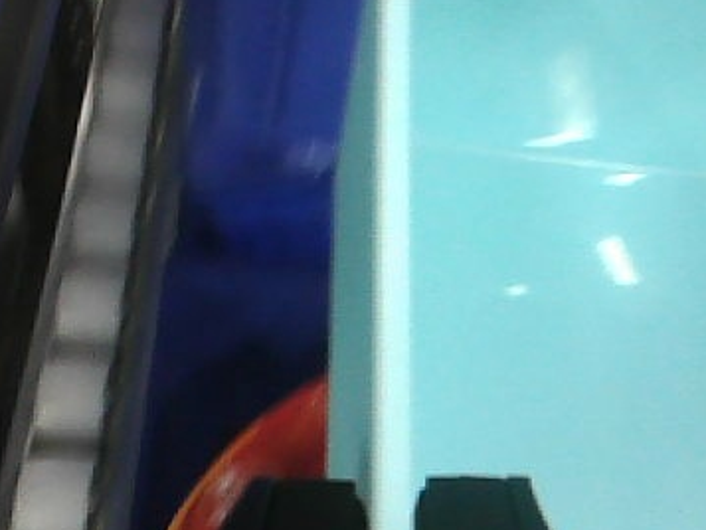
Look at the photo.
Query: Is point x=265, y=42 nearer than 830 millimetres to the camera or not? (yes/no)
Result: Yes
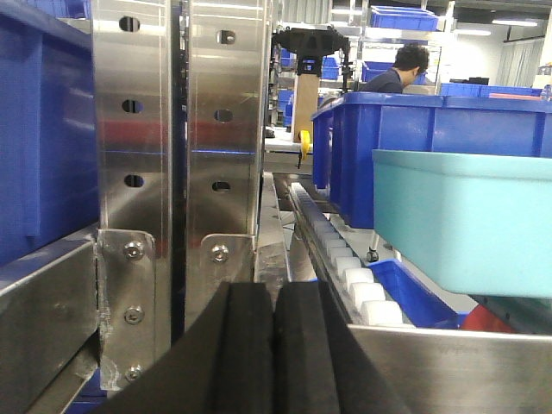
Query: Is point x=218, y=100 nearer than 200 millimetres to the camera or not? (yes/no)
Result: No
